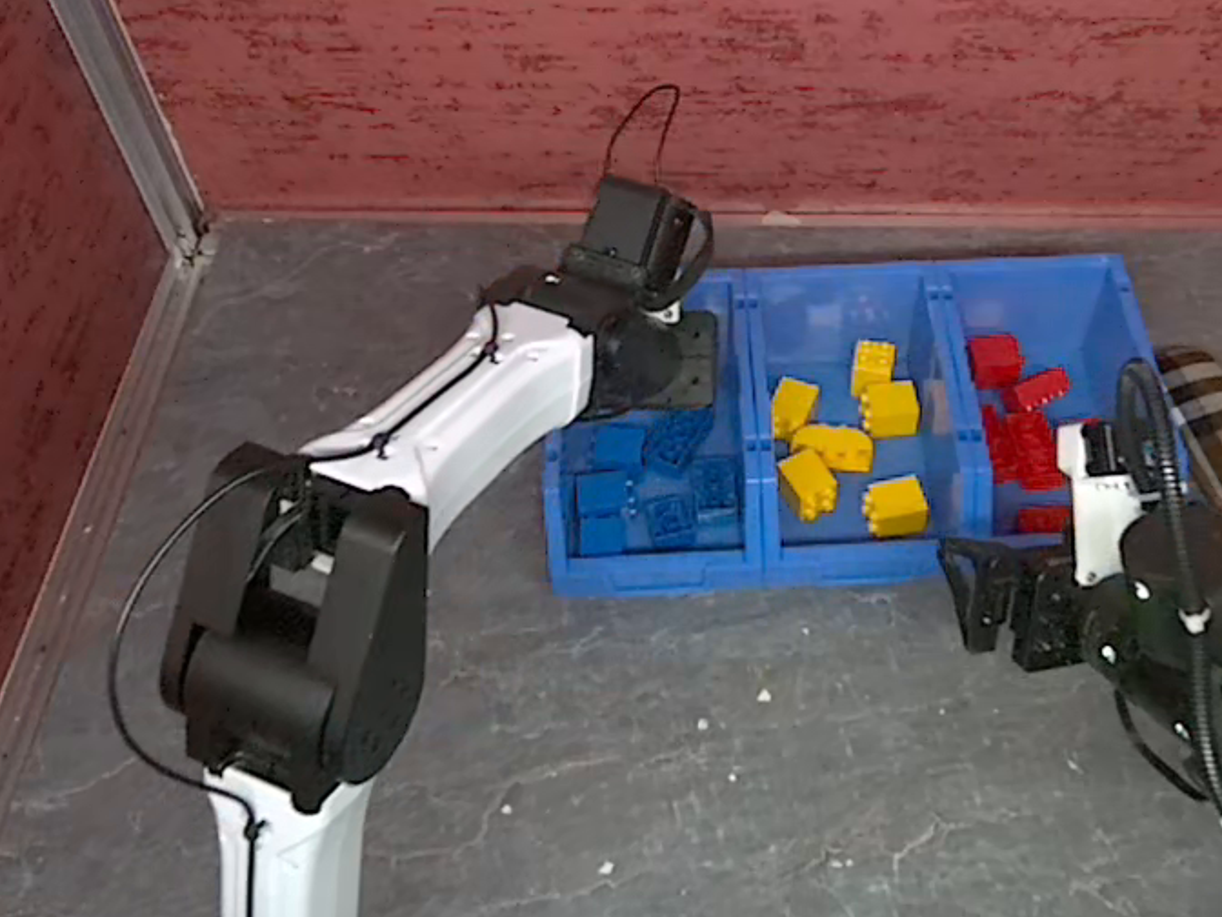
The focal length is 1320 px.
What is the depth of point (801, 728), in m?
0.932
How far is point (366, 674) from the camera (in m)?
0.535
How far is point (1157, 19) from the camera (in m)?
1.093
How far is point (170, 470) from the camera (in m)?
1.071
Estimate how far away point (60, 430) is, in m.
1.072
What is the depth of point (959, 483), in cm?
95.0
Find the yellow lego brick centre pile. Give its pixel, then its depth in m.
(888, 408), 1.065 m
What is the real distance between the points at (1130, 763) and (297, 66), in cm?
87.8
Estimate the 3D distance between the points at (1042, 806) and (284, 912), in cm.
51.0
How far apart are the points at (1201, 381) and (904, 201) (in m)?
0.331
